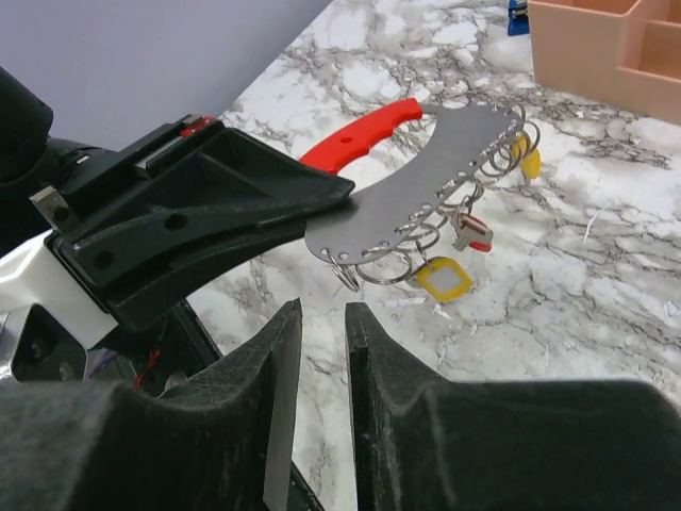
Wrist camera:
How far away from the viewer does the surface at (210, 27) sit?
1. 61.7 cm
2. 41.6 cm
1
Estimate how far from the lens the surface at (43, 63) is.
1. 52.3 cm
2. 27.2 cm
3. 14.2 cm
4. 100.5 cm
1
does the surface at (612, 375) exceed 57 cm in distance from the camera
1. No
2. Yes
1
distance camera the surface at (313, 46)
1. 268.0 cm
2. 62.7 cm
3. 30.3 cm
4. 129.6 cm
2
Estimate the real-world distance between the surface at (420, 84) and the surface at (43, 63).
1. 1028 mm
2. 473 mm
2
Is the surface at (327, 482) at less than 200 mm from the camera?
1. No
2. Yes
1
